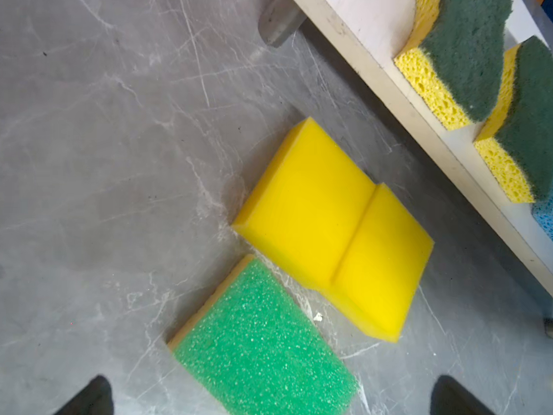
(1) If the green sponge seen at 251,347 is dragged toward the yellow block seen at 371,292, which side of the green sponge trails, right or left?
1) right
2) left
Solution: 2) left
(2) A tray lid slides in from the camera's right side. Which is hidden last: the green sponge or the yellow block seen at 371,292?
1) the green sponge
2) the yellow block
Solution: 1) the green sponge
